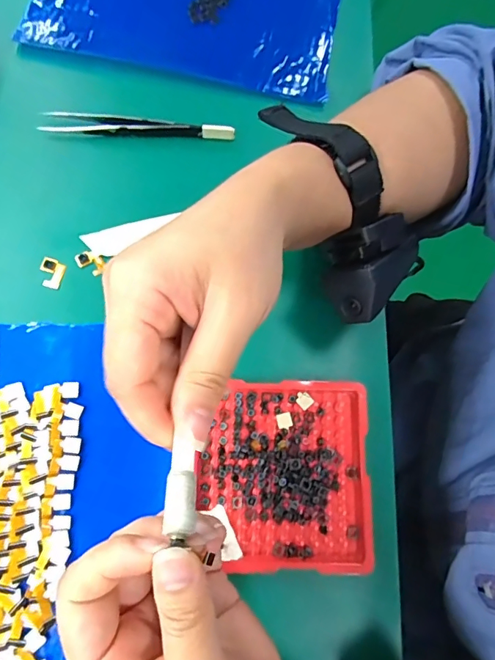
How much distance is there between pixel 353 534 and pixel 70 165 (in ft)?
0.941

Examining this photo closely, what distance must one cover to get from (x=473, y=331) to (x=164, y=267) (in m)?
0.249

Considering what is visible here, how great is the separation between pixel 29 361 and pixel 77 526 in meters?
0.097

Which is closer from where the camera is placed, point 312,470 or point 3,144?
point 312,470

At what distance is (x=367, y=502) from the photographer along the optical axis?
248 mm

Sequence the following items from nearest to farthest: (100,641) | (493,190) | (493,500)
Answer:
(100,641) → (493,500) → (493,190)

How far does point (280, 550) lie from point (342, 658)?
0.062 meters

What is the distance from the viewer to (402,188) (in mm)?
241

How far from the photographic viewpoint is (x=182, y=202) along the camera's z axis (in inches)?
11.87

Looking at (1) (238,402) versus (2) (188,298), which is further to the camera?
(1) (238,402)

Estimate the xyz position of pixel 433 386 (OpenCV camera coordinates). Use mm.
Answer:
(147, 45, 350)

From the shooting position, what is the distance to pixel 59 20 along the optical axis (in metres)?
0.319

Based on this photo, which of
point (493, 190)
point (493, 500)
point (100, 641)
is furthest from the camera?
point (493, 190)

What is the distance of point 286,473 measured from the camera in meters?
0.249

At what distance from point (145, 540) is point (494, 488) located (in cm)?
18.7

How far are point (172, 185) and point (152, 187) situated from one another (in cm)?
1.3

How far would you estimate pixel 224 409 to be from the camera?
261 mm

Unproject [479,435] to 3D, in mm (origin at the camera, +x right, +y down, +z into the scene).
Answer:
(140, 64, 267)

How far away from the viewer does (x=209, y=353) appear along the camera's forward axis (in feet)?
0.547

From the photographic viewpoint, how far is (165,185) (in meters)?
0.299

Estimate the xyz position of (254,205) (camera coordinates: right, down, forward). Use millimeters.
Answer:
(3, -52, 185)

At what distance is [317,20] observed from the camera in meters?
0.358
